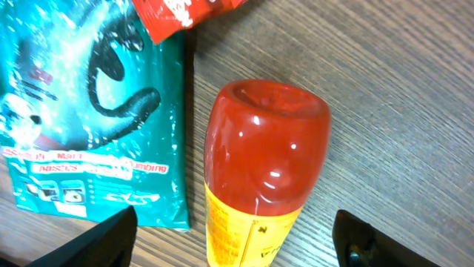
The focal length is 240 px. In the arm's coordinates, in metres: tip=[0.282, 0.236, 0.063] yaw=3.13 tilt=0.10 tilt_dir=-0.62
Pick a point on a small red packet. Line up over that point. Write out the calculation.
Small red packet: at (168, 15)
Spot straight below the gripper: (237, 197)
Error right in the picture ≈ -0.037 m
Error up in the picture ≈ 0.078 m
Picture right, in the arm's axes = (cos(yaw), sin(yaw)) = (cos(3.13), sin(3.13)) = (-1.000, 0.012)
Picture up, in the arm's axes = (-sin(yaw), cos(yaw)) = (-0.012, -1.000)
Move = error right × picture right + error up × picture up = -0.037 × (-1.000, 0.012) + 0.078 × (-0.012, -1.000) = (0.036, -0.078) m
New position = tip + move = (0.282, 0.236) + (0.036, -0.078) = (0.318, 0.158) m
Length of the move = √(0.036² + (-0.078)²) = 0.086 m
Already lined up (within 0.02 m)? 0.086 ≥ 0.02, so no
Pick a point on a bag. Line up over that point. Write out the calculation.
Bag: at (92, 123)
Spot straight below the gripper: (237, 197)
Error right in the picture ≈ -0.096 m
Error up in the picture ≈ 0.018 m
Picture right, in the arm's axes = (cos(yaw), sin(yaw)) = (cos(3.13), sin(3.13)) = (-1.000, 0.012)
Picture up, in the arm's axes = (-sin(yaw), cos(yaw)) = (-0.012, -1.000)
Move = error right × picture right + error up × picture up = -0.096 × (-1.000, 0.012) + 0.018 × (-0.012, -1.000) = (0.096, -0.019) m
New position = tip + move = (0.282, 0.236) + (0.096, -0.019) = (0.378, 0.217) m
Length of the move = √(0.096² + (-0.019)²) = 0.098 m
Already lined up (within 0.02 m)? 0.098 ≥ 0.02, so no
